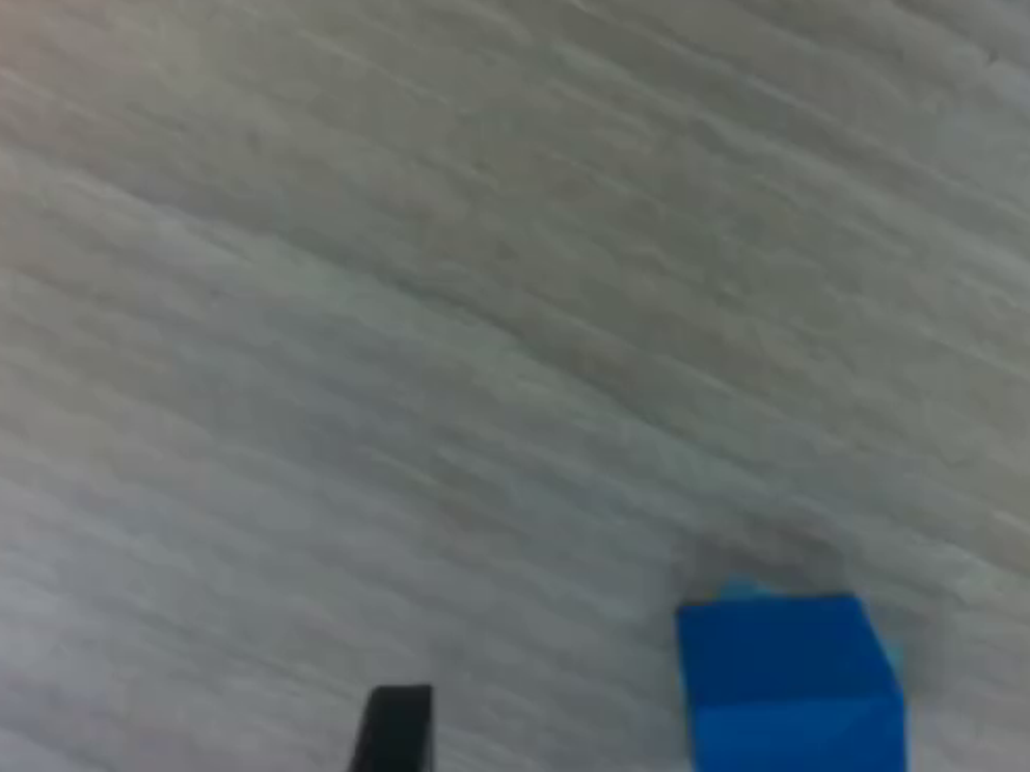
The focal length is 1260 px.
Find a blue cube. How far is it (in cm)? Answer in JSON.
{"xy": [794, 690], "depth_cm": 15.5}
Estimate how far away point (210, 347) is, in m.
0.17
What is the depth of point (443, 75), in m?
0.16
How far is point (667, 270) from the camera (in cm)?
16.6
